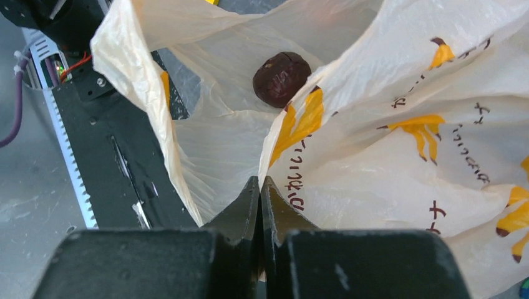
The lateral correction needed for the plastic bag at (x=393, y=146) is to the right.
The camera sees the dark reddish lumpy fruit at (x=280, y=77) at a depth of 226 millimeters.
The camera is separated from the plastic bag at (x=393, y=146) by 210 millimeters.
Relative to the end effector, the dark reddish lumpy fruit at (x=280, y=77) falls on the right.
